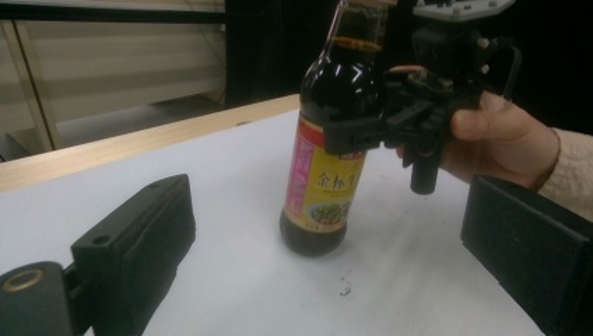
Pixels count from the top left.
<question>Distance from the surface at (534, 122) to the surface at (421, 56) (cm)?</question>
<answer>9.8</answer>
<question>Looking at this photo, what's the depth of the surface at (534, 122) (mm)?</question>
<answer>226</answer>
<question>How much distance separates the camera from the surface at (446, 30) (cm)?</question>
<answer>20.6</answer>
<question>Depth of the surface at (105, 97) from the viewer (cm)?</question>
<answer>142.7</answer>
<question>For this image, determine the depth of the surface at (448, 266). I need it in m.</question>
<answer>0.306</answer>
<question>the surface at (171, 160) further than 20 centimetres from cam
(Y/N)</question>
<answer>Y</answer>
